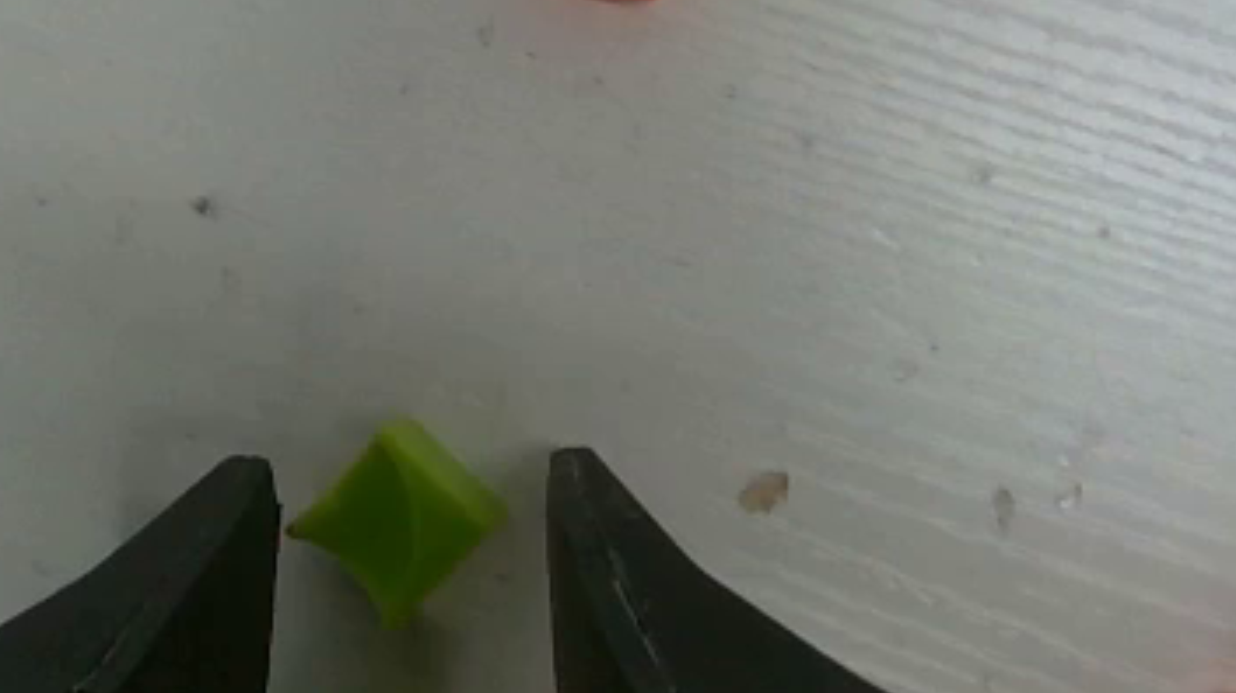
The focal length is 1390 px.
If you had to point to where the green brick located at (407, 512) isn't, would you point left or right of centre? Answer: right
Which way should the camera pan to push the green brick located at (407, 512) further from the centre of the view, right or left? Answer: right
